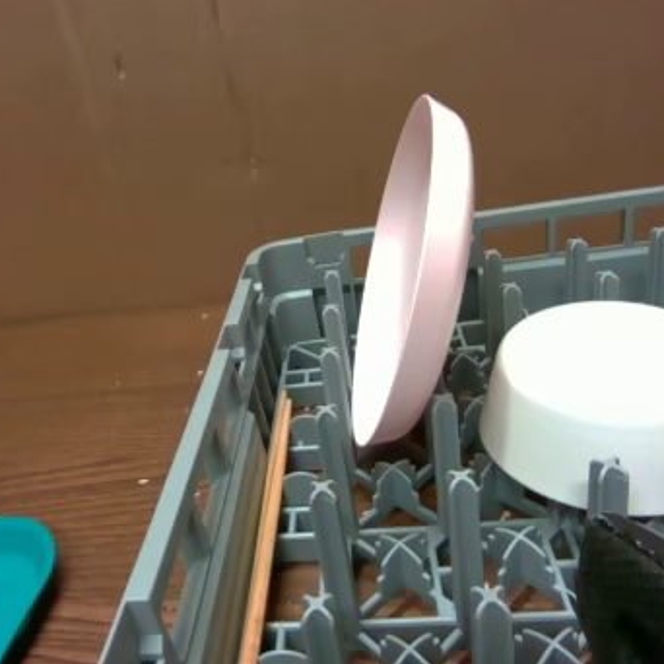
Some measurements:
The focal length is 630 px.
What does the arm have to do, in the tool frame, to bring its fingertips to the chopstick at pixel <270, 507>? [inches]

left 0.2, down 6.2, forward 7.3

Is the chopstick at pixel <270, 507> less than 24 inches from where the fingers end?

Yes

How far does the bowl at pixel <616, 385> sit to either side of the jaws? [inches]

right 5.6

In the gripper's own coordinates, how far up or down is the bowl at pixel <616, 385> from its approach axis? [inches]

down 2.5

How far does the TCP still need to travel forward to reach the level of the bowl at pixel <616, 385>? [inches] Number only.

6.1

